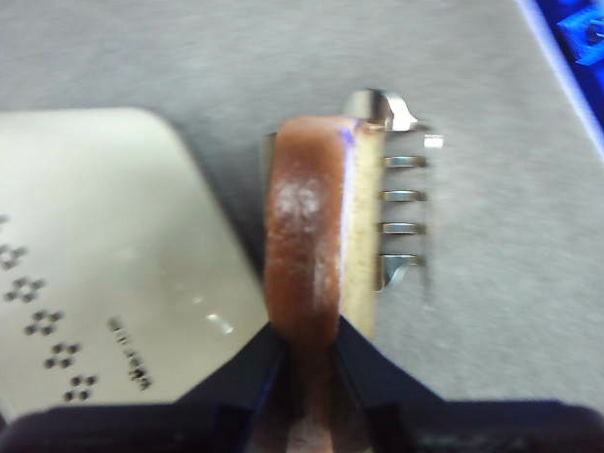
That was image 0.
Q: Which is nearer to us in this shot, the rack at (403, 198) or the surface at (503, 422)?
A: surface at (503, 422)
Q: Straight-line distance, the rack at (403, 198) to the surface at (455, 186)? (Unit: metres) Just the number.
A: 0.028
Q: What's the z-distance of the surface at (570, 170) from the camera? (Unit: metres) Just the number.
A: 0.211
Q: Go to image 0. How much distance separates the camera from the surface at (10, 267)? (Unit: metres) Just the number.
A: 0.158
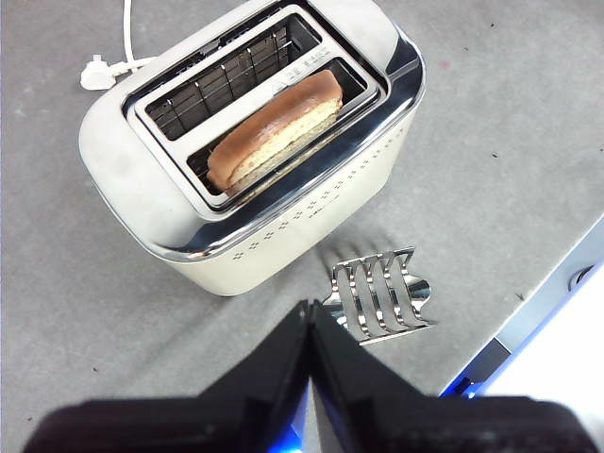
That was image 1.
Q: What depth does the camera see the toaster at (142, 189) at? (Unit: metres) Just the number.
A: 0.289
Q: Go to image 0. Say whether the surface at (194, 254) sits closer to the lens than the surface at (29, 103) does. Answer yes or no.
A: Yes.
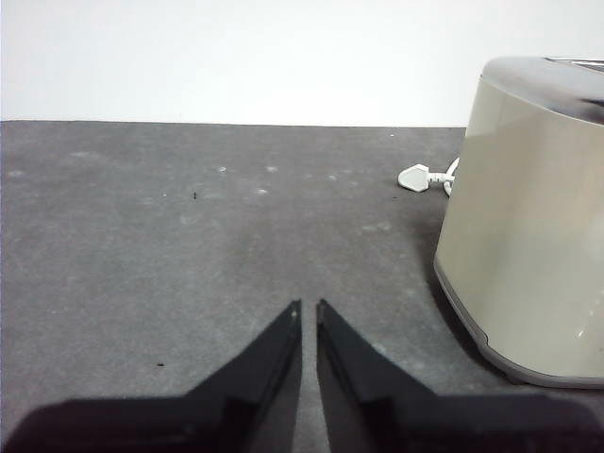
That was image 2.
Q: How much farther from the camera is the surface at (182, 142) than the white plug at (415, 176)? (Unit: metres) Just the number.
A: 0.099
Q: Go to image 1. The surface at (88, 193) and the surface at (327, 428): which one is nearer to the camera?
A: surface at (327, 428)
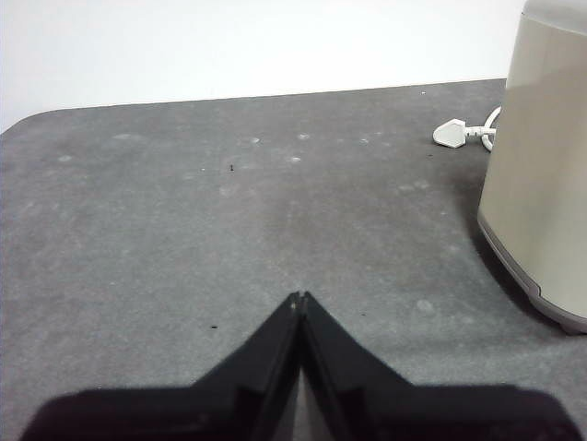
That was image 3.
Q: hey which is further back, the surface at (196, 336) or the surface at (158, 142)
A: surface at (158, 142)
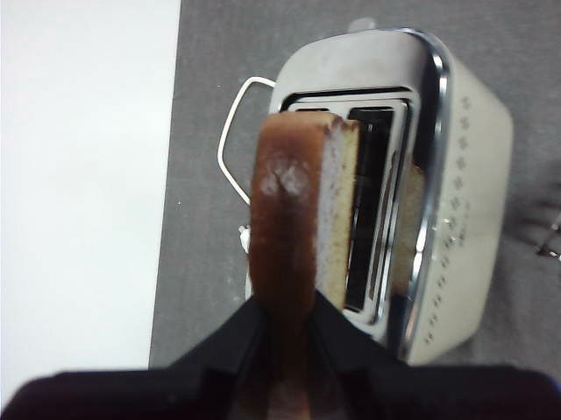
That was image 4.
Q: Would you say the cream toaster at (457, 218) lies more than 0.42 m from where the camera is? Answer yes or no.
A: No.
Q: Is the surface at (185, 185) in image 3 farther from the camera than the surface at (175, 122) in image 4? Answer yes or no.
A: No.
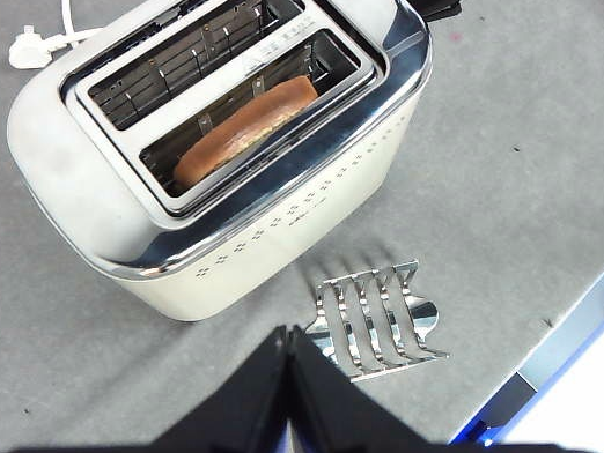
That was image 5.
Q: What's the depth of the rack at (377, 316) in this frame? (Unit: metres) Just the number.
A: 0.447
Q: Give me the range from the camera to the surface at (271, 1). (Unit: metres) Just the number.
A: 0.351
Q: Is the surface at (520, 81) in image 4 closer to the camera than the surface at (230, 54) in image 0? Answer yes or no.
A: No.
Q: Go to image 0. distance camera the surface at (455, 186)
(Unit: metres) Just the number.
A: 0.233
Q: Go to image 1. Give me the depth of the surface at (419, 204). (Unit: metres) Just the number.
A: 0.478
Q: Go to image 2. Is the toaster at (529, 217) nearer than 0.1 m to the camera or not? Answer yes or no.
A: No.
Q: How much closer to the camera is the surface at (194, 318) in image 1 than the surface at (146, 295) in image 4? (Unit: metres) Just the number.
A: 0.320
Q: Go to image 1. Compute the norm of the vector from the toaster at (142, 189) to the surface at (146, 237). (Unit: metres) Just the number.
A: 0.034
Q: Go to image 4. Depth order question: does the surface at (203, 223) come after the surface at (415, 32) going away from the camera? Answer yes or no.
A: Yes.
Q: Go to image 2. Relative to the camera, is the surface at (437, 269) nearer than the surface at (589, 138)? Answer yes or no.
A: No.
